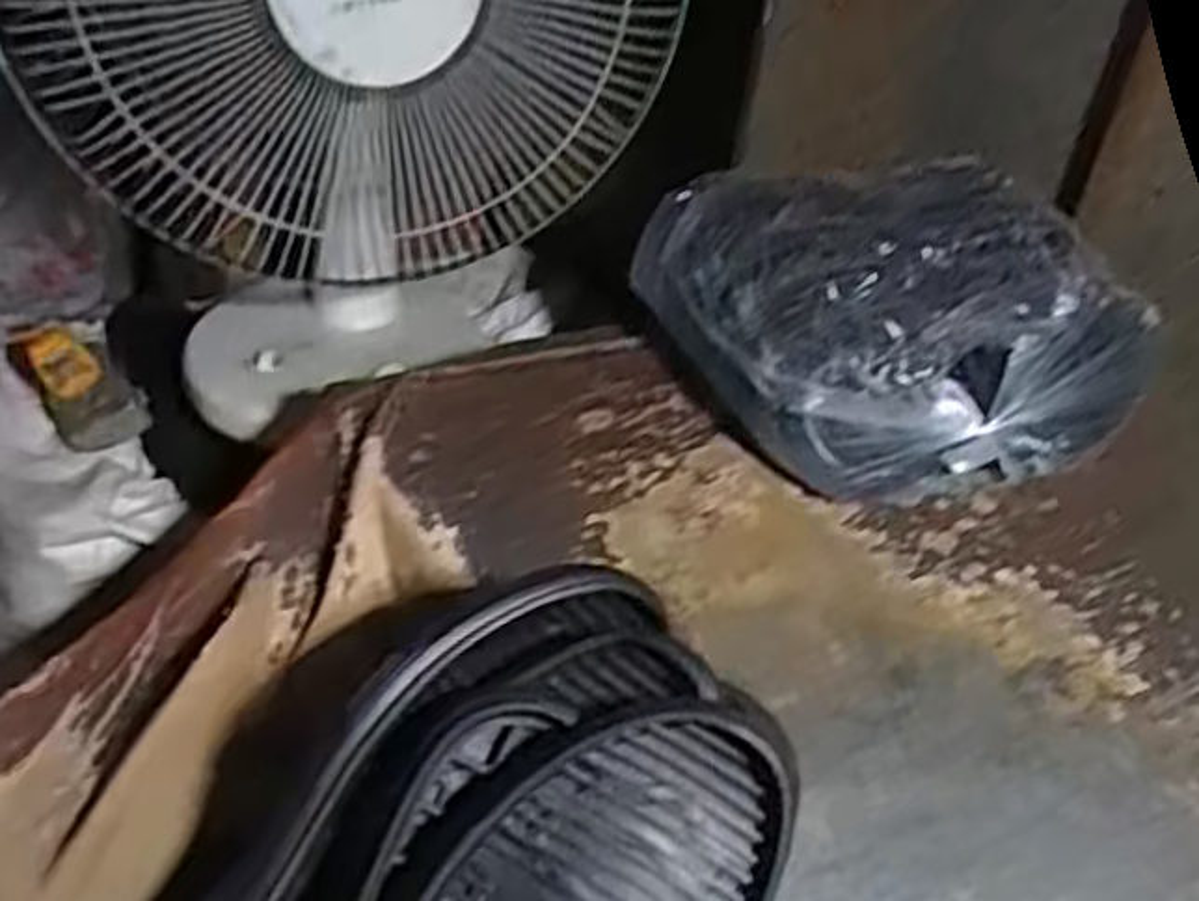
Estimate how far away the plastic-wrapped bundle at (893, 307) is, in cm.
74.3
